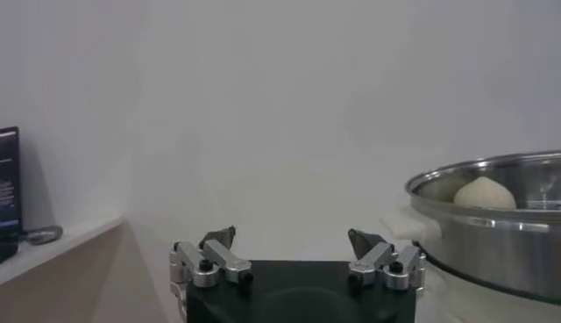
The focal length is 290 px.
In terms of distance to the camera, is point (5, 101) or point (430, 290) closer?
point (430, 290)

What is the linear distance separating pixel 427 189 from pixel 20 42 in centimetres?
91.0

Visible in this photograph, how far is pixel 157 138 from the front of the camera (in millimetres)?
670

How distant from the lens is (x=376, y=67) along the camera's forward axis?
63.5cm

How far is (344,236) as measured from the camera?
2.177 ft

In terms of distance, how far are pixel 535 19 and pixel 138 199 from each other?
981 millimetres

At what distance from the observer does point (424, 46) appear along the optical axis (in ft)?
2.068

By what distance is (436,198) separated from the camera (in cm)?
41.3

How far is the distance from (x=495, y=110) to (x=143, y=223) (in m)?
0.852

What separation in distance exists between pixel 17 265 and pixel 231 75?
0.505m

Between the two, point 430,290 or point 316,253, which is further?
point 316,253

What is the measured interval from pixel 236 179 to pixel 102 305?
47.1cm

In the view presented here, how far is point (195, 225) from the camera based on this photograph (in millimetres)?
683

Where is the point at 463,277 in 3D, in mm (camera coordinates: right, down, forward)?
(172, 105, 271)

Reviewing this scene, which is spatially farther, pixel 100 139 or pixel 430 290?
pixel 100 139

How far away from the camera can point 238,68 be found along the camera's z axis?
2.121 feet

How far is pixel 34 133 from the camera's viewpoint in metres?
0.685

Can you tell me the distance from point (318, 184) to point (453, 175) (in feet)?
0.947

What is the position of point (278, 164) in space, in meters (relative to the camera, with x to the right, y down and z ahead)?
(-0.005, -0.004, 0.659)

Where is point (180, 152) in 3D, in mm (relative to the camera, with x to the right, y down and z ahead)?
(-233, -32, 670)

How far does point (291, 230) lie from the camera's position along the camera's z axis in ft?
2.198
